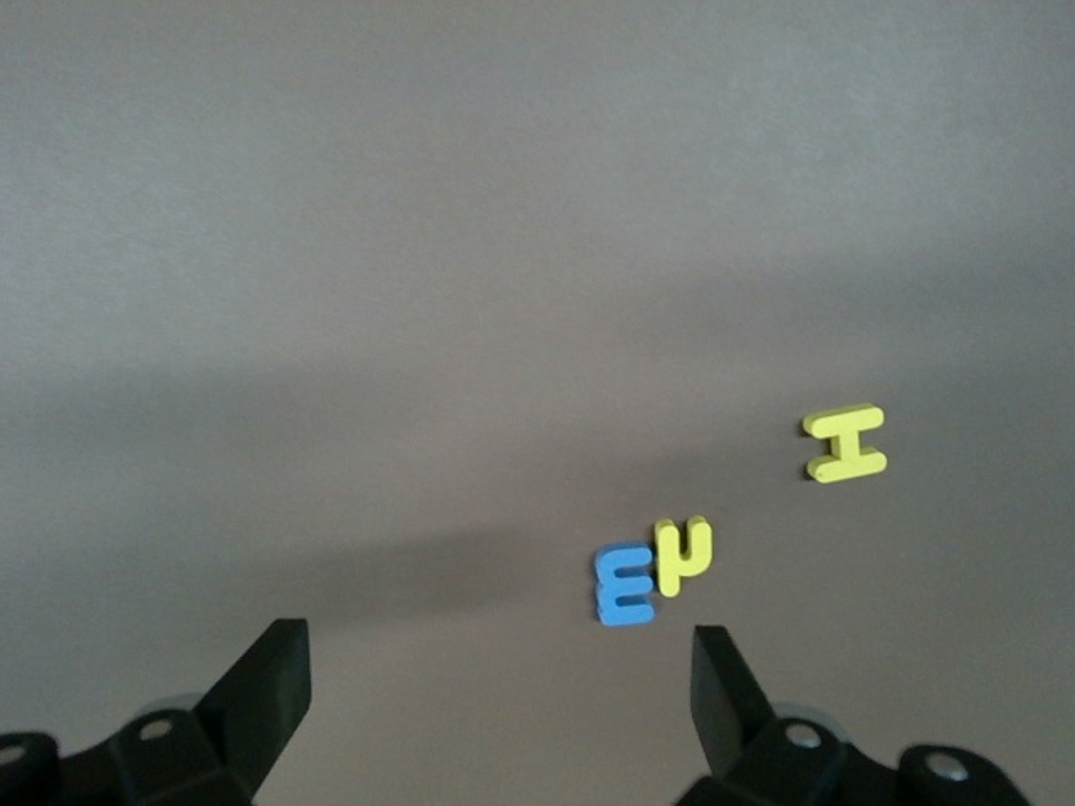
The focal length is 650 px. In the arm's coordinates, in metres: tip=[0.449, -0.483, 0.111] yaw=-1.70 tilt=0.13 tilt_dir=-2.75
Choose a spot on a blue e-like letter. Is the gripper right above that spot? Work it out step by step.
Blue e-like letter: at (625, 583)
Going straight down, the gripper lands at: (501, 501)
Error right in the image ≈ 0.053 m
Error up in the image ≈ -0.037 m
Image right, in the arm's axes = (cos(yaw), sin(yaw)) = (cos(-1.70), sin(-1.70)) = (-0.129, -0.992)
Image up, in the arm's axes = (-sin(yaw), cos(yaw)) = (0.992, -0.129)
Move = error right × image right + error up × image up = 0.053 × (-0.129, -0.992) + (-0.037) × (0.992, -0.129) = (-0.044, -0.048) m
Target = tip + move = (0.449, -0.483) + (-0.044, -0.048) = (0.405, -0.531) m
Distance to move = √((-0.044)² + (-0.048)²) = 0.065 m
Lined up (within 0.02 m)? 0.065 ≥ 0.02, so no
